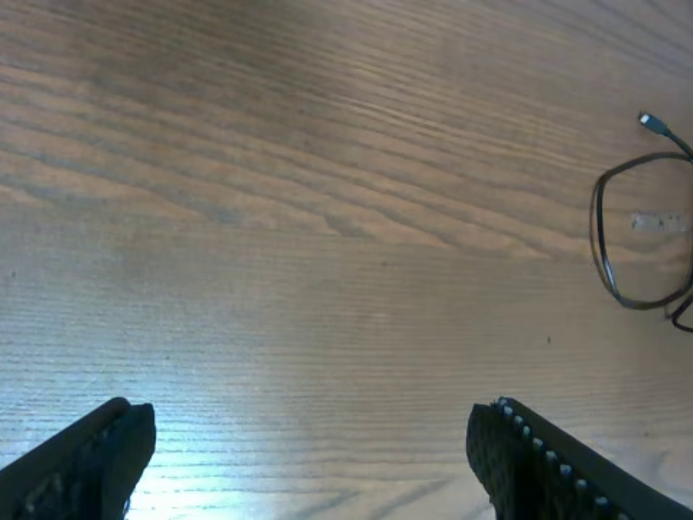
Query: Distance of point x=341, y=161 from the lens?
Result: 0.320 m.
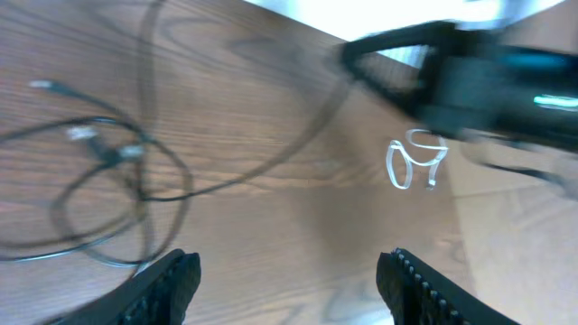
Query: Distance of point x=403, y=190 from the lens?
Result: 0.710 m.
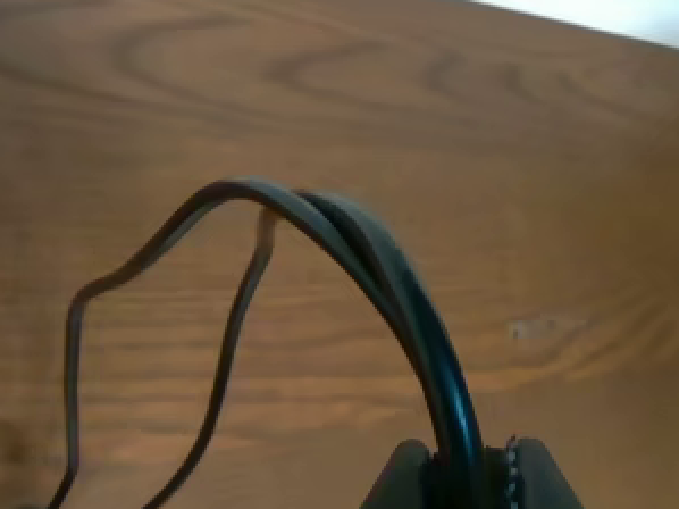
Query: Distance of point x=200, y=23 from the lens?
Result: 0.519 m.
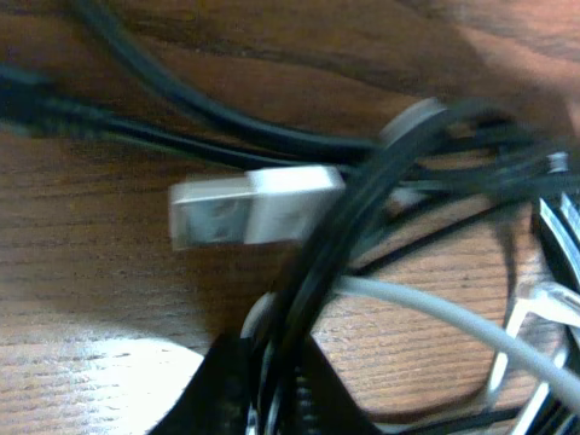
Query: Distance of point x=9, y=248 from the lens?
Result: 0.074 m.
